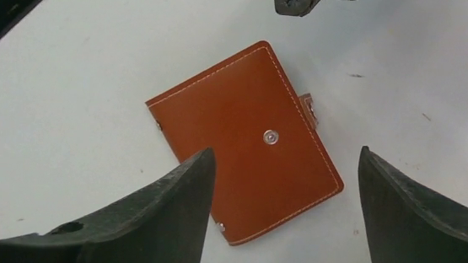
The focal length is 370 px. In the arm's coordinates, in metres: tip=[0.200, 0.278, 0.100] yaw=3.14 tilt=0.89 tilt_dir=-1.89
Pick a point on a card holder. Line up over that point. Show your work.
Card holder: pixel (234, 111)
Going straight down, the gripper lands at: (243, 138)
Gap right in the image ≈ -0.005 m
Gap up in the image ≈ 0.015 m
Image right, in the arm's axes = (cos(yaw), sin(yaw)) = (cos(3.14), sin(3.14)) = (-1.000, 0.002)
Image up, in the arm's axes = (-sin(yaw), cos(yaw)) = (-0.002, -1.000)
Move = gap right × image right + gap up × image up = -0.005 × (-1.000, 0.002) + 0.015 × (-0.002, -1.000) = (0.005, -0.015) m
Target = tip + move = (0.200, 0.278) + (0.005, -0.015) = (0.205, 0.263) m
Length of the move = √(0.005² + (-0.015)²) = 0.016 m
Lined up to begin with (within 0.02 m)? 0.016 < 0.02, so yes
